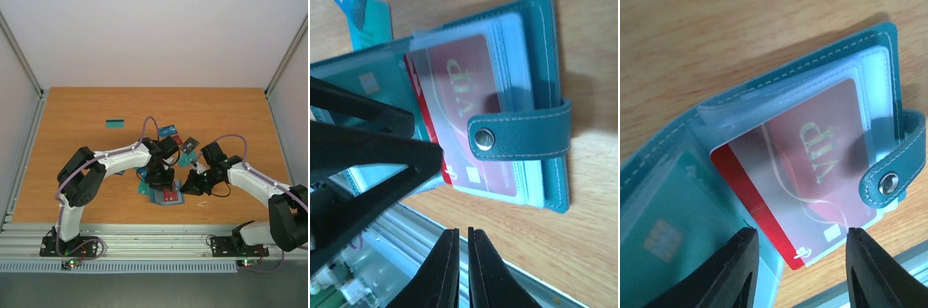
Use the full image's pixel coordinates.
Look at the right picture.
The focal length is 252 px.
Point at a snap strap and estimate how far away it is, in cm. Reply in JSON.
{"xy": [898, 167], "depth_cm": 10.0}
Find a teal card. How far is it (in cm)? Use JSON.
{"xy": [661, 234], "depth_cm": 6.4}
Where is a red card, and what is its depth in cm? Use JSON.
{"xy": [809, 160], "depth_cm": 9.4}
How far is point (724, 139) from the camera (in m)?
0.077
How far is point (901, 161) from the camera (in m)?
0.100
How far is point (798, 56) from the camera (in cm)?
8.8
